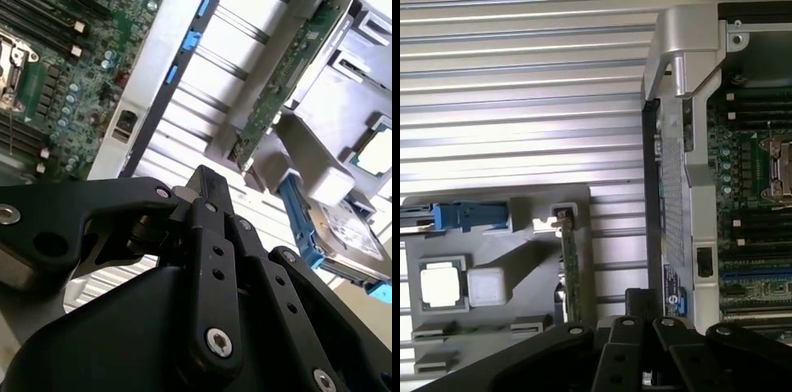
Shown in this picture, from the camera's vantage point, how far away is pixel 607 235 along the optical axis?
0.38 metres

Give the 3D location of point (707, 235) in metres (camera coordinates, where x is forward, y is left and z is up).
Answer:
(0.204, -0.072, -0.025)

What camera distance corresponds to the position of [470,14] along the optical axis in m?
0.39

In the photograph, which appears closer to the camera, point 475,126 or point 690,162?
point 690,162

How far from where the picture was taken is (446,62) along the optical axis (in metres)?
0.39

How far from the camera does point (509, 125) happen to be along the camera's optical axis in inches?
15.22

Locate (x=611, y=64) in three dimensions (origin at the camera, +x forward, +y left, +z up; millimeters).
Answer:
(377, -18, 154)

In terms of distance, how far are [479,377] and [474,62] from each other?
38.3cm

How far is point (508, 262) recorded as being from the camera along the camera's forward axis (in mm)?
264

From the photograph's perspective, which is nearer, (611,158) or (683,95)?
(683,95)

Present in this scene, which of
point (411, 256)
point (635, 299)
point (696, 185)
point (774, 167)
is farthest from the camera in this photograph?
point (411, 256)

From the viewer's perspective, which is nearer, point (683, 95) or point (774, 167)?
point (683, 95)

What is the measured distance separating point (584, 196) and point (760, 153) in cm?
20.4

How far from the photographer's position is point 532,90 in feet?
1.26

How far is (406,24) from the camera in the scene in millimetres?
392

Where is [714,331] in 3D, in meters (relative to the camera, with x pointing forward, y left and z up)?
(0.104, -0.039, -0.045)

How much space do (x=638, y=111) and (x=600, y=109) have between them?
44 mm

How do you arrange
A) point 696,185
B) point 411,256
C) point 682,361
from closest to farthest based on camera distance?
1. point 682,361
2. point 696,185
3. point 411,256

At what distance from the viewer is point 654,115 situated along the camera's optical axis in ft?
1.14

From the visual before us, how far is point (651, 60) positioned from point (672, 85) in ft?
0.17

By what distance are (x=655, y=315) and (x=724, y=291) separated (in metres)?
0.26

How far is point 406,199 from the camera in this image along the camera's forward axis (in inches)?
15.32

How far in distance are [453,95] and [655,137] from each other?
0.792ft
